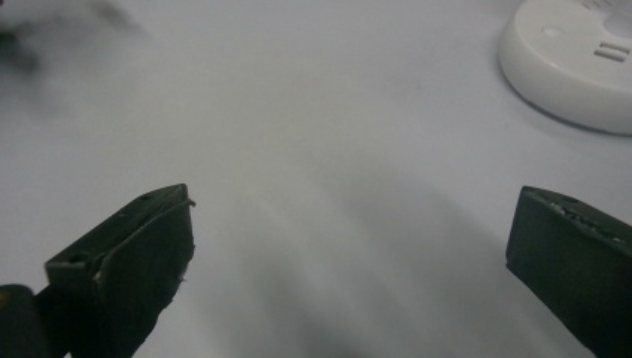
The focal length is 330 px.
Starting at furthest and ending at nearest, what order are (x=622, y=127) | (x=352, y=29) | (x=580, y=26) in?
(x=352, y=29) > (x=580, y=26) > (x=622, y=127)

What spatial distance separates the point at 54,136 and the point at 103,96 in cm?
4.4

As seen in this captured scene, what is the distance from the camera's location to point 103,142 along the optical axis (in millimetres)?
213

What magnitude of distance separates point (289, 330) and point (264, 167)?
8.9 centimetres

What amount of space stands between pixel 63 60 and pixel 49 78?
2.4 cm

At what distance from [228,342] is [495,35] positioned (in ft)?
0.859

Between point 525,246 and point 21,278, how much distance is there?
0.716 feet

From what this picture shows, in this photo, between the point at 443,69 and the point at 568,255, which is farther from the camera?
the point at 443,69

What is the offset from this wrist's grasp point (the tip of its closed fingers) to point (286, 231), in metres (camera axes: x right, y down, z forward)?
(-0.023, 0.020, 0.050)

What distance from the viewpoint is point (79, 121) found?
0.745 ft

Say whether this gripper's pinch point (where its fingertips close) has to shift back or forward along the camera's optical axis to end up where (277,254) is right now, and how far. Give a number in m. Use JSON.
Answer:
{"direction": "forward", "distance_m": 0.043}

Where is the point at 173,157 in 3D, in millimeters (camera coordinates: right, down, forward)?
(-87, -13, 199)

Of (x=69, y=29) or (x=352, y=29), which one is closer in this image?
(x=352, y=29)

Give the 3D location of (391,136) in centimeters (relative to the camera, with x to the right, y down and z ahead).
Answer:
(4.5, -2.5, 19.1)

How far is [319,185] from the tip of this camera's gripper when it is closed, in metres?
0.064

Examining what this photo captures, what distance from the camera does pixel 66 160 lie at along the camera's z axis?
207 millimetres

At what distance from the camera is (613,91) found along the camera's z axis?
0.156m

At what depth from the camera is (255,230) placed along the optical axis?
0.539 feet

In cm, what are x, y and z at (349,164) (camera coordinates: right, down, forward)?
(1.9, -0.8, 18.2)

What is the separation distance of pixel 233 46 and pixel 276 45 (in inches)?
1.42

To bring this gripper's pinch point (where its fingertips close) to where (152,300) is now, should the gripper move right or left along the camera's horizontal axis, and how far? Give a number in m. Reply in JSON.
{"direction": "left", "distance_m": 0.044}

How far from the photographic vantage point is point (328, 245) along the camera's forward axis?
0.156 metres

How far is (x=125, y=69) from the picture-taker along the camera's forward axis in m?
0.259

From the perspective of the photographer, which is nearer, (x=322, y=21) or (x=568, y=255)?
(x=568, y=255)

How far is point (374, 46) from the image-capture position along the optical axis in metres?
0.242

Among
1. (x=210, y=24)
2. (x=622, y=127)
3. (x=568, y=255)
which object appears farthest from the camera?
(x=210, y=24)

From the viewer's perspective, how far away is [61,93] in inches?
9.78
